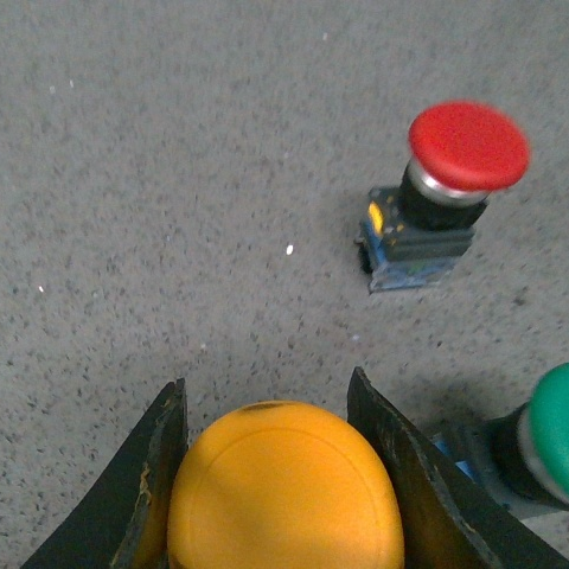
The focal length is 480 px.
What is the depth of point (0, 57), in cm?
29.7
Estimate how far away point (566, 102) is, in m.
0.282
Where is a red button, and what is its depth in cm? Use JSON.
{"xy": [468, 145], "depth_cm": 15.2}
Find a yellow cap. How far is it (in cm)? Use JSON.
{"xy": [281, 486], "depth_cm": 7.4}
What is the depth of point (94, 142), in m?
0.259
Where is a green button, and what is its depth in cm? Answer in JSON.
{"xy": [563, 403], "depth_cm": 11.2}
